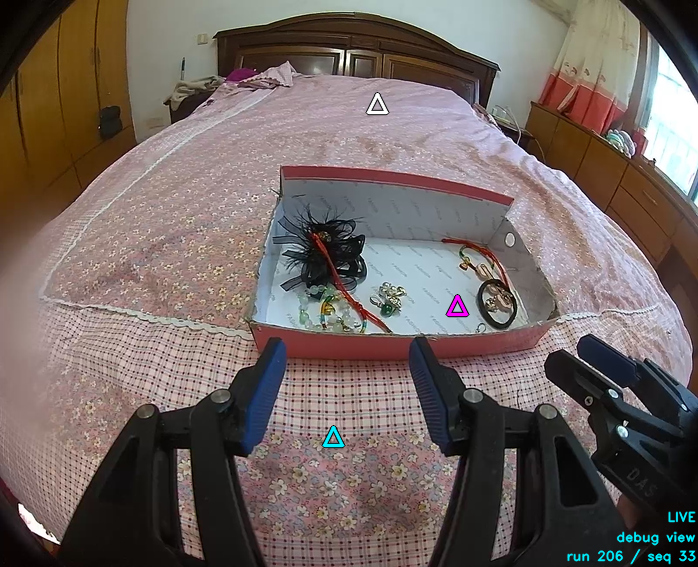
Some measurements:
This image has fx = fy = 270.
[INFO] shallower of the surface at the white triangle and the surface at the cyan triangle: The surface at the cyan triangle.
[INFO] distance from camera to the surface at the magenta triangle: 25.1 cm.
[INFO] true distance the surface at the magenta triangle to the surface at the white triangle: 106.7 cm.
